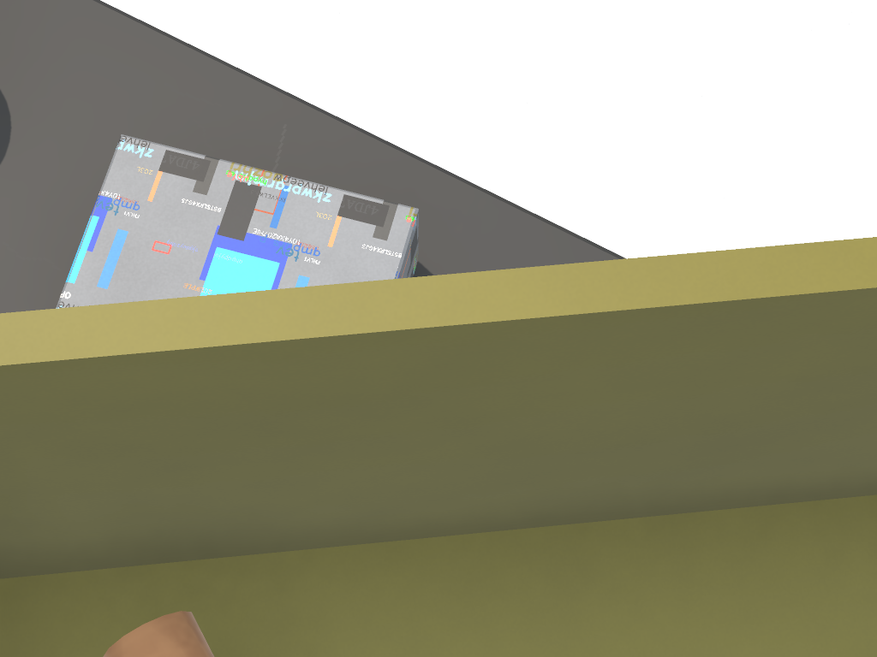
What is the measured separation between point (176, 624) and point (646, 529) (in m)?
0.131

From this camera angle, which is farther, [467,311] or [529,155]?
[529,155]

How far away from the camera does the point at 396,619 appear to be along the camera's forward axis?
429 millimetres

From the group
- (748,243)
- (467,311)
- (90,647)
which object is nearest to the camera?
(467,311)

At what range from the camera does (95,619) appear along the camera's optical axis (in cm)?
42.8

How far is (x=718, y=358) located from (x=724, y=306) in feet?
0.097

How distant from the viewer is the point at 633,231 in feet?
4.523

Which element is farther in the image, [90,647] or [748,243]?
[748,243]

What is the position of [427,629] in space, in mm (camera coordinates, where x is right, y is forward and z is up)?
(-3, 429, -81)

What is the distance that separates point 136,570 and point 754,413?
0.178 m

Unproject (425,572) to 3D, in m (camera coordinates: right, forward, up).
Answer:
(-0.004, 0.434, -0.067)

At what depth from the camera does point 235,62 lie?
142.9 centimetres

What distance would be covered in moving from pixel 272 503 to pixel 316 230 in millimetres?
83

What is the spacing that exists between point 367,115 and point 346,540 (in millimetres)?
1014

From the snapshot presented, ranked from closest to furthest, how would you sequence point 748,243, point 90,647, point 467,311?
point 467,311 < point 90,647 < point 748,243

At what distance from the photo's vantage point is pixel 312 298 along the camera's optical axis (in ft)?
0.925

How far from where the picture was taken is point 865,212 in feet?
4.556

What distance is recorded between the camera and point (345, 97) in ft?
4.654

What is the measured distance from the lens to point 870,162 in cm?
140.6

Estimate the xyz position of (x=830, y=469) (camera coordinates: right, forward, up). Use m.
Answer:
(0.101, 0.410, -0.036)

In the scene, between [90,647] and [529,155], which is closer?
[90,647]

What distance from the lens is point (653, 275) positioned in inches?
11.21
